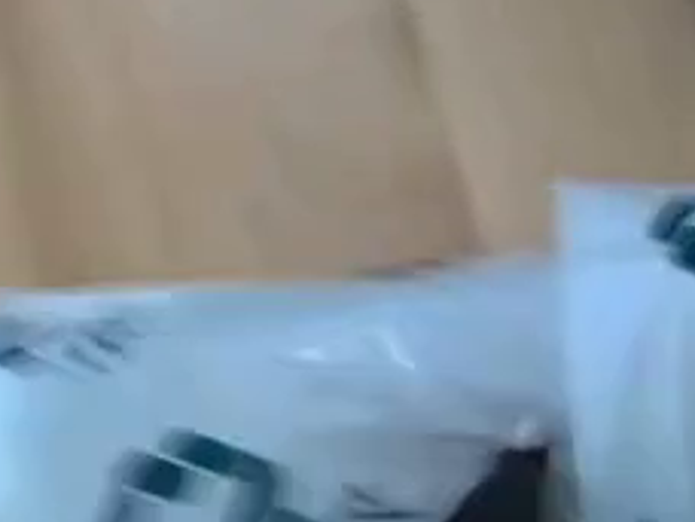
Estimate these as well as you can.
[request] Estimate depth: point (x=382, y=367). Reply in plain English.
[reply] Maybe 10.2 centimeters.
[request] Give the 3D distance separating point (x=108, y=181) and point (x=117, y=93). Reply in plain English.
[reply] About 1.4 centimeters apart.
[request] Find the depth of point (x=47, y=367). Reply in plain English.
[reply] Somewhere near 11.6 centimeters.
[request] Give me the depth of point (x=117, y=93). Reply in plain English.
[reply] Its depth is about 16.2 centimeters.
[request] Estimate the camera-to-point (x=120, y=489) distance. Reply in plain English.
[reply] I'd say 11.0 centimeters.
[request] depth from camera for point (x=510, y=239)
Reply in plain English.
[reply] 14.0 centimeters from the camera.
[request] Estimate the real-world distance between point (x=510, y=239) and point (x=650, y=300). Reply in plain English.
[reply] It comes to 5.3 centimeters.
